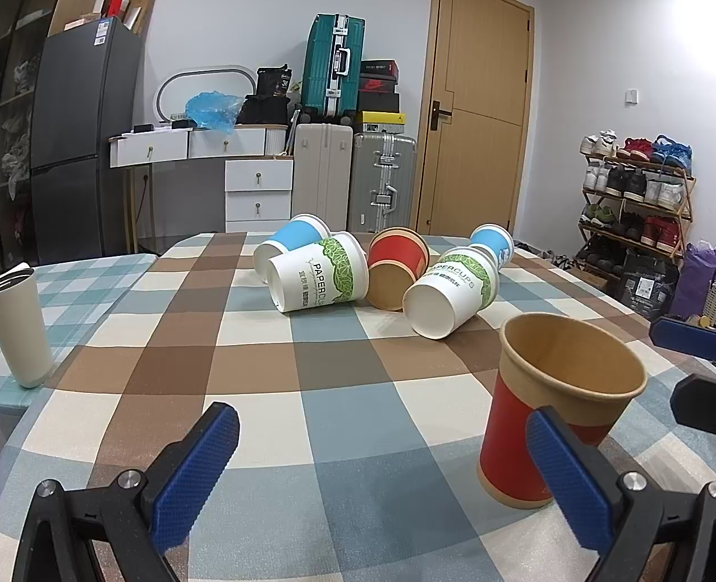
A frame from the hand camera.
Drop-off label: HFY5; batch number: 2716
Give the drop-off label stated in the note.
HFY5
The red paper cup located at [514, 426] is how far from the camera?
127 millimetres.
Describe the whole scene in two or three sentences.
Several paper cups are on a cloth-covered table, most of them lying on their sides in a group, with one standing upright close to the gripper. Behind the table are a dark fridge, a white desk with drawers, stacked suitcases, a wooden door and a rack full of shoes.
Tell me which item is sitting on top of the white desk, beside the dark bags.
A blue plastic bag
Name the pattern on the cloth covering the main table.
Checked (plaid)
